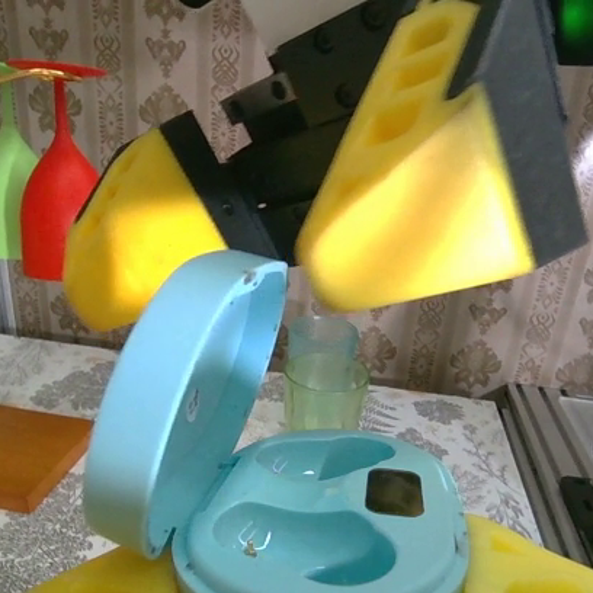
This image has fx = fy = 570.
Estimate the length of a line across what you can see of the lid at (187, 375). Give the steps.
True span ≈ 4.1 cm
Edges: (119, 543), (238, 251)
Span in the image = √((238 − 119)² + (543 − 251)²) = 315 px
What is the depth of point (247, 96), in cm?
18.4
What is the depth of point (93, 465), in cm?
6.2
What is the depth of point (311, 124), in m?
0.17
